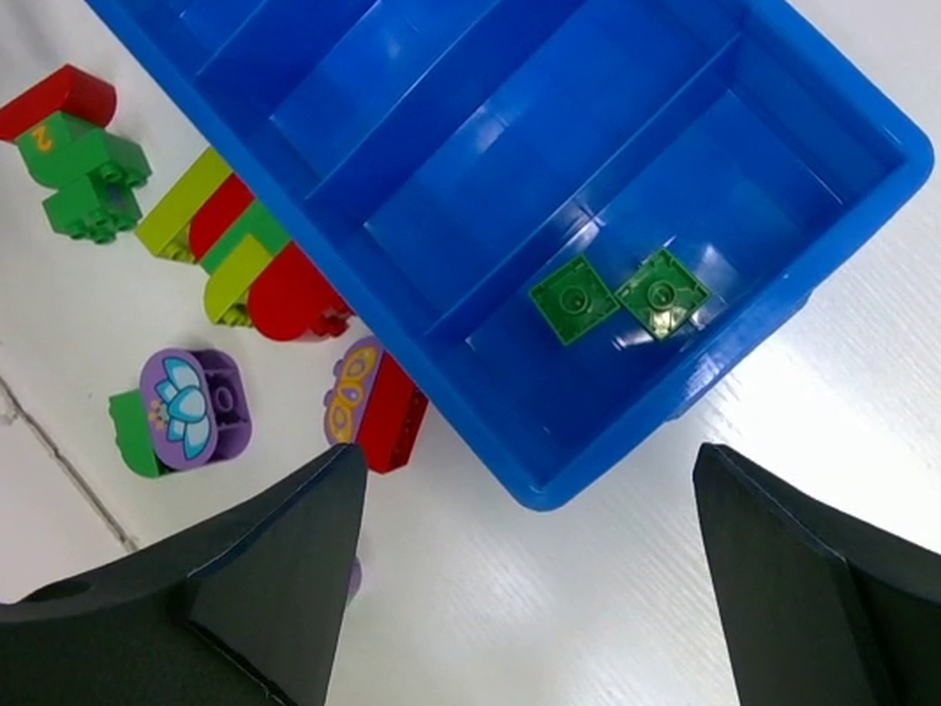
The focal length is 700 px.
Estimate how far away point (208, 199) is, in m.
0.349
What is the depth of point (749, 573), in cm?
11.4
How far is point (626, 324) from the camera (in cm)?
33.6
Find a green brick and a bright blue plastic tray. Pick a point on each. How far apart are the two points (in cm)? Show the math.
Green brick: at (573, 298), depth ~ 32.7 cm
Bright blue plastic tray: at (464, 110), depth ~ 34.3 cm
Gap across the image ~ 10.9 cm
Depth gap = 34.3 - 32.7 = 1.6 cm
Straight-line distance = sqrt(gap across the image**2 + depth gap**2) = sqrt(10.9**2 + 1.6**2) = 11.0 cm
